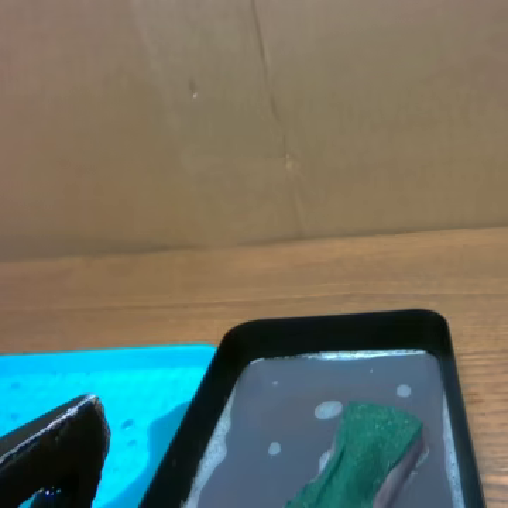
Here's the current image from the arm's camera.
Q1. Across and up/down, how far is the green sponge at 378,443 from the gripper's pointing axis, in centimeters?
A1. 3.6 centimeters right, 16.8 centimeters down

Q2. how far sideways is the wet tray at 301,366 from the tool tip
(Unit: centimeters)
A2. 2.1 centimeters left

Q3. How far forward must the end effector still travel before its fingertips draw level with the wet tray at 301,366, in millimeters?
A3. Approx. 249 millimeters

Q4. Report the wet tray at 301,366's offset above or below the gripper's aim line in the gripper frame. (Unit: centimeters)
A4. 18.4 centimeters down

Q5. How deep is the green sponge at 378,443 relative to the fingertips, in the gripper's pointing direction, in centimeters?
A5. Approx. 15.0 centimeters

